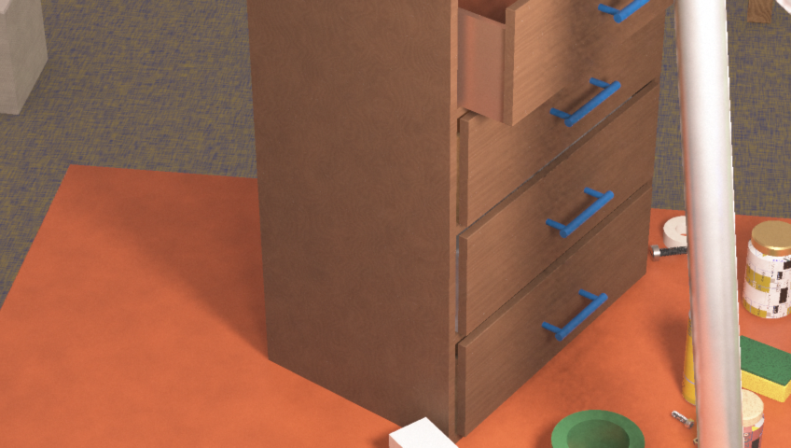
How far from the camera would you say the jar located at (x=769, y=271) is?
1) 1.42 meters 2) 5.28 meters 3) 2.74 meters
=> 3) 2.74 meters
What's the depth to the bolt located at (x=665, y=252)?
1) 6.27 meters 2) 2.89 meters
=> 2) 2.89 meters
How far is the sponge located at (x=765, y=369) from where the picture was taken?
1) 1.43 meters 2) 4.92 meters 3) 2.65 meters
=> 3) 2.65 meters
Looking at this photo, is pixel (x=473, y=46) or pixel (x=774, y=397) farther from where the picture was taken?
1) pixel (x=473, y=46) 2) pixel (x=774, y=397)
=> 2) pixel (x=774, y=397)
